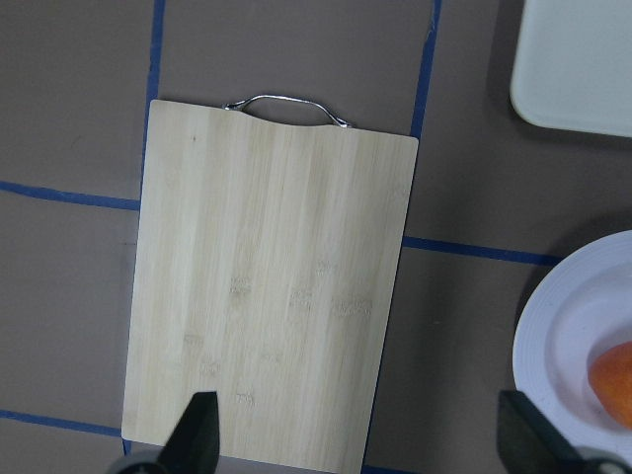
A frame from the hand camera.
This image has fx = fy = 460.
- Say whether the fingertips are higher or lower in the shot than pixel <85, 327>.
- Lower
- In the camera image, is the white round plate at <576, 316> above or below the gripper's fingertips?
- Above
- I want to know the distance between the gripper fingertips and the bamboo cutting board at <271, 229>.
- ~0.270m
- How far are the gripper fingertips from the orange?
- ~0.360m
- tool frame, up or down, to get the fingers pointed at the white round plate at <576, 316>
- Down
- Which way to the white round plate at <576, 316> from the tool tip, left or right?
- Right
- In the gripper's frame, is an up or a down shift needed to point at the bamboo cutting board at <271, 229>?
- Up
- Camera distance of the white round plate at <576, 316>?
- ~0.415m
